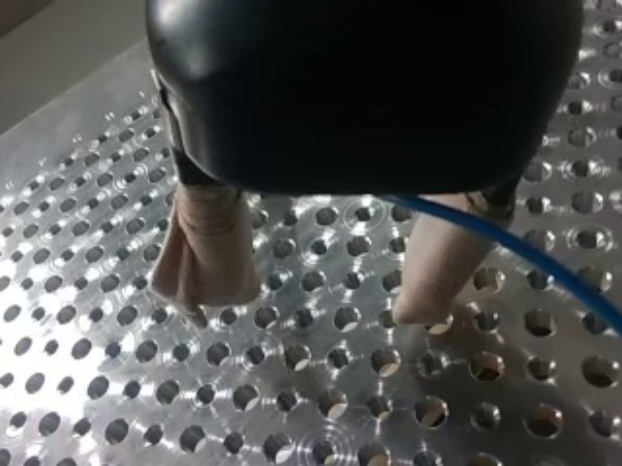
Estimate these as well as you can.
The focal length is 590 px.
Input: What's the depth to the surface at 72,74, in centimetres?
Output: Roughly 180 centimetres.
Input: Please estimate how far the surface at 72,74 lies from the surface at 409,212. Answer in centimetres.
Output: That's roughly 182 centimetres.
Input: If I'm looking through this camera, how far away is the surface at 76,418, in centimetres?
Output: 20 centimetres, roughly.
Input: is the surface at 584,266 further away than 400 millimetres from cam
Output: No.
